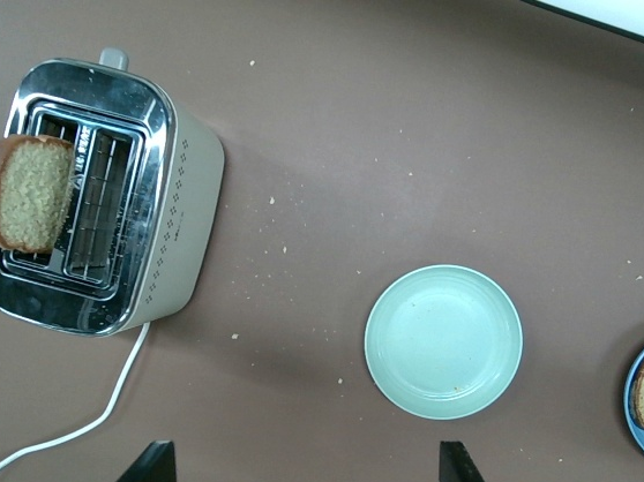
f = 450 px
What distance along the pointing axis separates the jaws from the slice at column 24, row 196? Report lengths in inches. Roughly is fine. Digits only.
9

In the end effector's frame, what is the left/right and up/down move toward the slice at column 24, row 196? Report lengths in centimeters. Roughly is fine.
26 left, 12 up

